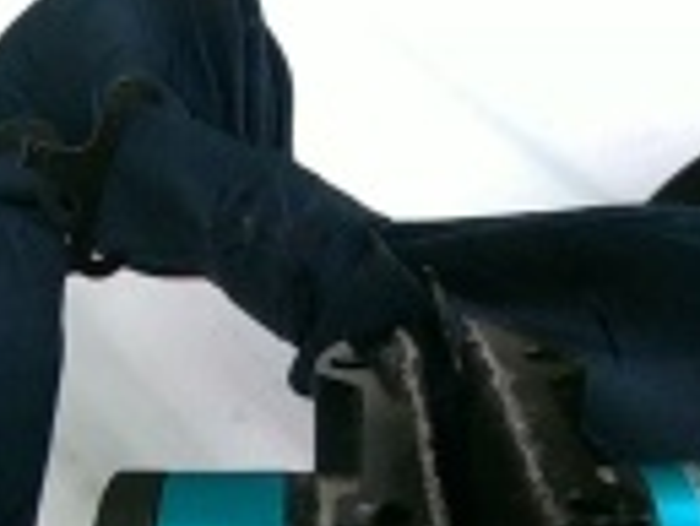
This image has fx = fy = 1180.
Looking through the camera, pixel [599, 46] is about 28.0 cm away.
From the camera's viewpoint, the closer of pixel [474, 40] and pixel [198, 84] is pixel [198, 84].
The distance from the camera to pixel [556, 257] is 12.2 cm.
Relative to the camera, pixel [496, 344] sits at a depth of 9.9 cm.
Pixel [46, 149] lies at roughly 12.9 cm from the camera.
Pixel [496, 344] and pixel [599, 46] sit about 19.4 cm from each other.
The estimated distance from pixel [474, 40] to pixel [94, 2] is 14.9 cm.
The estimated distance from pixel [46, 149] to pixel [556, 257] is 5.6 cm.
